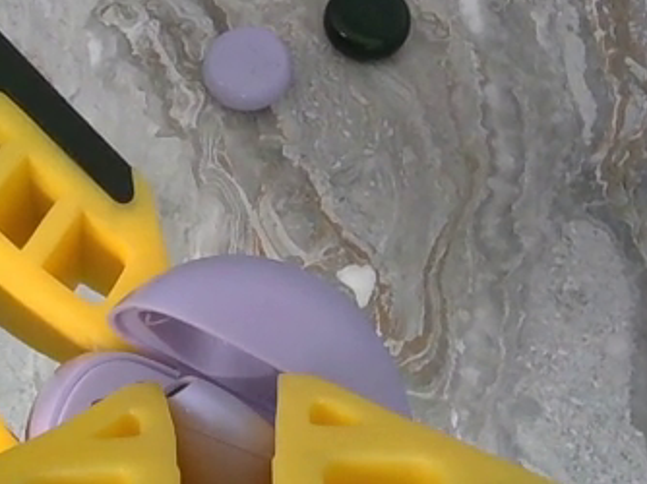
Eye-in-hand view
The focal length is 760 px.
Question: The gripper needs to line up with the black puck seen at (369, 20); what side-to-side move does that take? Report lengths in meters. Return JSON. Count right as positive.
Answer: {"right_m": 0.087}

Question: How far are you from the closed lilac puck seen at (246, 68)? Measure from the fingertips. Report lengths in meters. Return JSON.
Answer: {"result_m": 0.334}

Question: How far does the hand need to go straight ahead to be even with the black puck seen at (369, 20)? Report lengths in meters. Return JSON.
Answer: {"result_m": 0.344}

